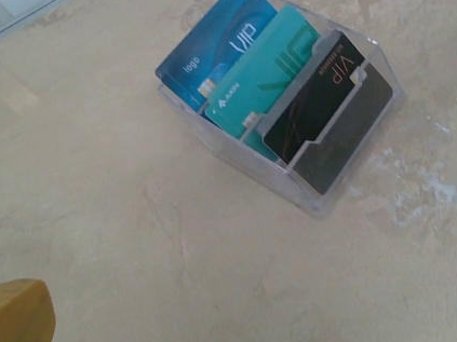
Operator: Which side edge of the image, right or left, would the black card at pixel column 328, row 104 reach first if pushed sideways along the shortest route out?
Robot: right
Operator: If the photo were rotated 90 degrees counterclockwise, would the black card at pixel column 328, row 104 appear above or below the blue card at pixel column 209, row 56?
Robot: above
